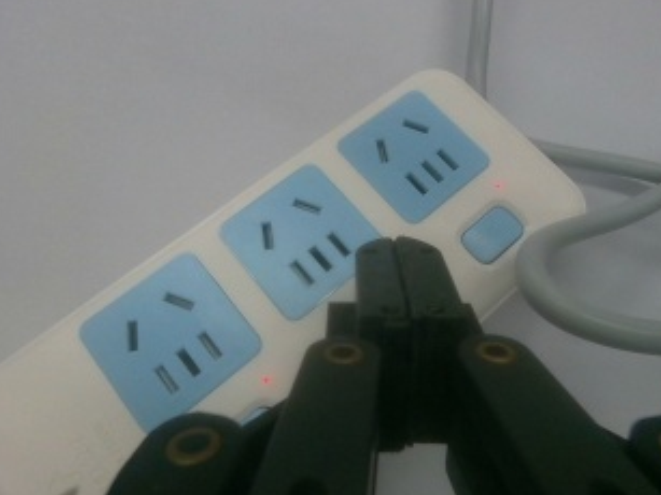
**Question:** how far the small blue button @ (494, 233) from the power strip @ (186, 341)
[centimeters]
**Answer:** 8.6 cm

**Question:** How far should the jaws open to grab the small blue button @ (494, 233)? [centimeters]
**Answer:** 1.1 cm

